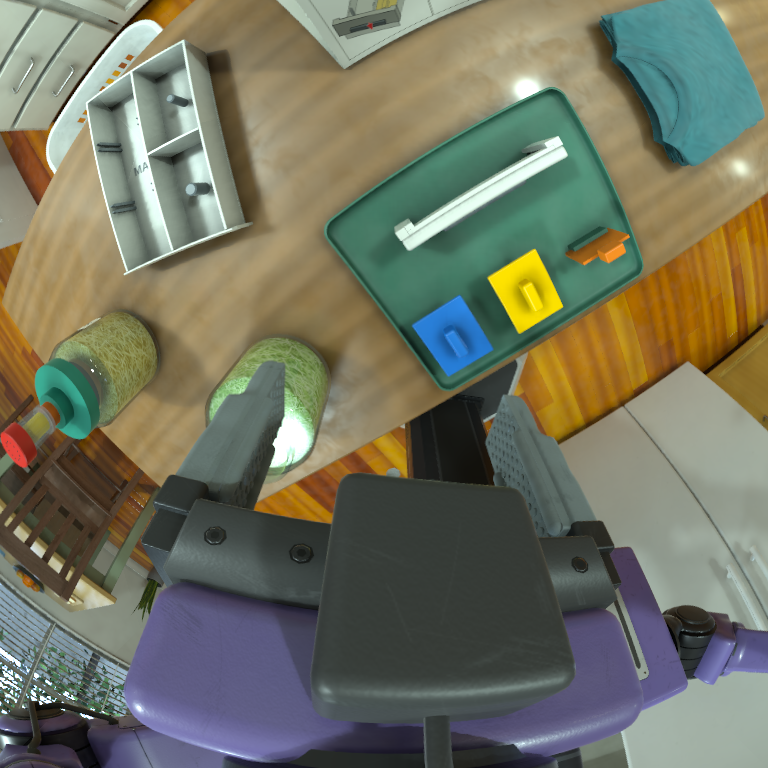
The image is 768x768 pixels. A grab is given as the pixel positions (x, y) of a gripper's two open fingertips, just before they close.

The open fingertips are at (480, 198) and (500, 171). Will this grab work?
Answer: No

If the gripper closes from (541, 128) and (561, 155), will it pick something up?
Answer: No

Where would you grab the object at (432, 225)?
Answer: [[468, 174], [490, 208]]

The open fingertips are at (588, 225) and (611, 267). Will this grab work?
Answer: Yes

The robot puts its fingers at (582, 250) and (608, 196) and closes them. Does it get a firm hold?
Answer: No

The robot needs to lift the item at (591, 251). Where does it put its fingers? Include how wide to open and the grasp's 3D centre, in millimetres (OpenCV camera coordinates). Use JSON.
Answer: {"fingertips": [[567, 265], [629, 229]], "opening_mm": 89, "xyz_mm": [227, -144, 313]}

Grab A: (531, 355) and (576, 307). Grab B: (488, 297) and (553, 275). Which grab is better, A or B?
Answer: B

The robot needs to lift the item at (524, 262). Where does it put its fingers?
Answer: [[492, 309], [554, 271]]

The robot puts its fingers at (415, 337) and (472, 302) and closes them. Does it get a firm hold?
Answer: Yes

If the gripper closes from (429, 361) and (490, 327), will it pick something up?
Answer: Yes

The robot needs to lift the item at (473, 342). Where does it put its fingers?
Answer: [[421, 352], [484, 312]]

